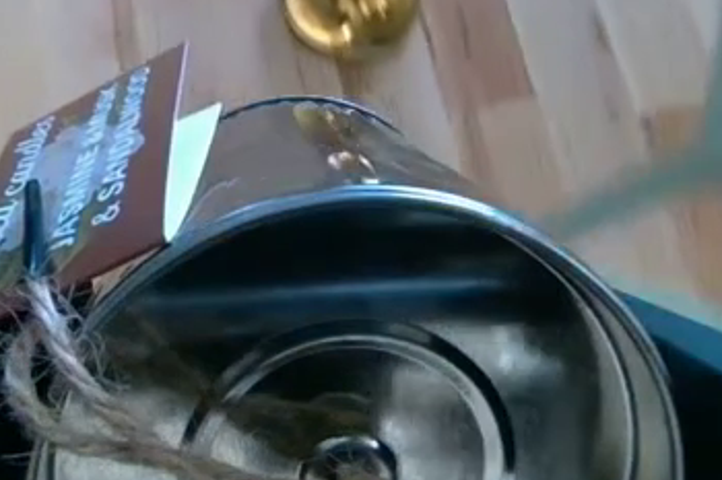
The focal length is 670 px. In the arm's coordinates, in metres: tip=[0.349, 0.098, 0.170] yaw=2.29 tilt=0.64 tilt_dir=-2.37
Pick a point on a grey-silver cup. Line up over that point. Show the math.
Grey-silver cup: at (343, 289)
Where the gripper would land: (337, 299)
Error right in the image ≈ -0.001 m
Error up in the image ≈ -0.003 m
Image right, in the arm's axes = (cos(yaw), sin(yaw)) = (cos(2.29), sin(2.29)) = (-0.659, 0.752)
Image up, in the arm's axes = (-sin(yaw), cos(yaw)) = (-0.752, -0.659)
Move = error right × image right + error up × image up = -0.001 × (-0.659, 0.752) + (-0.003) × (-0.752, -0.659) = (0.003, 0.001) m
New position = tip + move = (0.349, 0.098) + (0.003, 0.001) = (0.352, 0.099) m
Length of the move = √(0.003² + 0.001²) = 0.003 m
Lined up before moving (within 0.02 m)? 0.003 < 0.02, so yes
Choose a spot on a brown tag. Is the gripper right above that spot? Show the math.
Brown tag: at (64, 196)
Where the gripper would land: (337, 299)
Error right in the image ≈ -0.035 m
Error up in the image ≈ 0.009 m
Image right, in the arm's axes = (cos(yaw), sin(yaw)) = (cos(2.29), sin(2.29)) = (-0.659, 0.752)
Image up, in the arm's axes = (-sin(yaw), cos(yaw)) = (-0.752, -0.659)
Move = error right × image right + error up × image up = -0.035 × (-0.659, 0.752) + 0.009 × (-0.752, -0.659) = (0.016, -0.032) m
New position = tip + move = (0.349, 0.098) + (0.016, -0.032) = (0.365, 0.066) m
Length of the move = √(0.016² + (-0.032)²) = 0.036 m
Lined up (within 0.02 m)? 0.036 ≥ 0.02, so no
